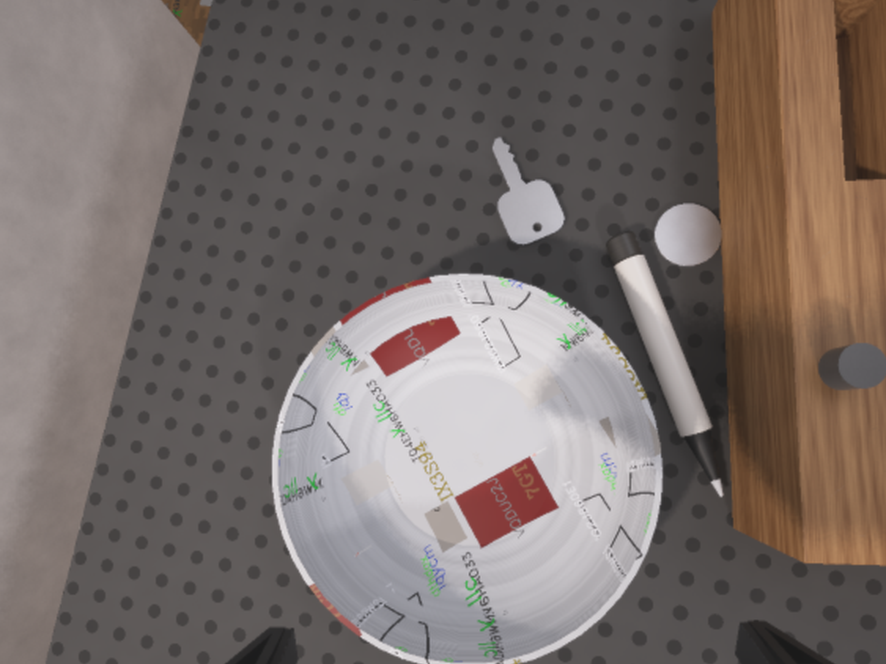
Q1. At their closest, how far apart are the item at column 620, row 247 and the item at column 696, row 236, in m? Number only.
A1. 0.008

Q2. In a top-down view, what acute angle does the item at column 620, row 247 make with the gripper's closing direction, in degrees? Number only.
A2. 72

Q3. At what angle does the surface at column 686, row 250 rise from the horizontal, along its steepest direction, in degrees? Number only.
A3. 0

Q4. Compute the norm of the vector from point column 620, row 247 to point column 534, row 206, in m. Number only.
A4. 0.039

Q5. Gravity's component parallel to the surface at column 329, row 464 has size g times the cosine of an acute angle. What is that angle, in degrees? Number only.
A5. 45

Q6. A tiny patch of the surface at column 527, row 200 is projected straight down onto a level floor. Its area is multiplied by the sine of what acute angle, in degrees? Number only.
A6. 90

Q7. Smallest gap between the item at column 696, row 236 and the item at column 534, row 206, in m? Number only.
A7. 0.036

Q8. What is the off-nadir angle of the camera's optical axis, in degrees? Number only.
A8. 12

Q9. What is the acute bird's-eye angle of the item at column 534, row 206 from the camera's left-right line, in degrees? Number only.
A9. 68

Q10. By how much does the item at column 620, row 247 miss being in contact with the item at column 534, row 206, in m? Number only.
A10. 0.019

